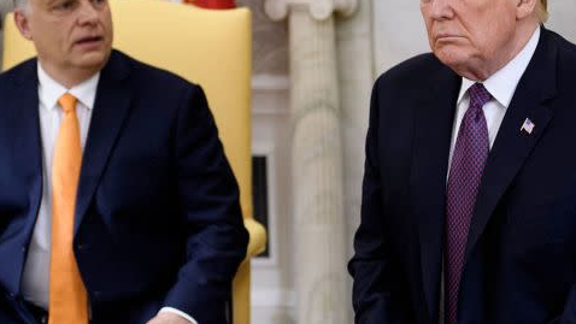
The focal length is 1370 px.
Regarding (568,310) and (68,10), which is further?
(68,10)

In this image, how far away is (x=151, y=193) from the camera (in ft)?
9.31

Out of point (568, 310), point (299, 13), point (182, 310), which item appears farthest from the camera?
point (299, 13)

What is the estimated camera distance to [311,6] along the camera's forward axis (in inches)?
171

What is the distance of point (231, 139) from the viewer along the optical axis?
3.20 meters

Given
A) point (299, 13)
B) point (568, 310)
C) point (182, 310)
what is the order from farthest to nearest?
point (299, 13), point (182, 310), point (568, 310)

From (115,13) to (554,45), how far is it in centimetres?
131

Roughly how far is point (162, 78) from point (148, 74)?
0.11ft

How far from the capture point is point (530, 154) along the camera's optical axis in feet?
7.30

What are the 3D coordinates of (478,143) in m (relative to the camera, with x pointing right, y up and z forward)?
(0.32, 0.03, 2.30)

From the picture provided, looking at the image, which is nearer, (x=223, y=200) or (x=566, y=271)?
(x=566, y=271)

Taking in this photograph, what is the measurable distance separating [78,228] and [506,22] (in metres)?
1.01

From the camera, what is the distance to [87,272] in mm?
2783

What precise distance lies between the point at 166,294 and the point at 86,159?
32cm

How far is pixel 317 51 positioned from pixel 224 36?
3.79ft

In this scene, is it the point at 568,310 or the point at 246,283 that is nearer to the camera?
the point at 568,310

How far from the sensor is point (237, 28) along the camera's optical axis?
10.7 ft

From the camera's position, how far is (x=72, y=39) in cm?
284

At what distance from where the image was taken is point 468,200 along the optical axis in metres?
2.28

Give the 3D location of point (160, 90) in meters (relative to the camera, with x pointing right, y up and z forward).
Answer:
(-0.27, 0.15, 2.90)

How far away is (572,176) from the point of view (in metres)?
2.20

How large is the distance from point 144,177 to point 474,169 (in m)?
0.82

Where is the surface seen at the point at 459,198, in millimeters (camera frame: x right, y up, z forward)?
(287, -60, 2293)
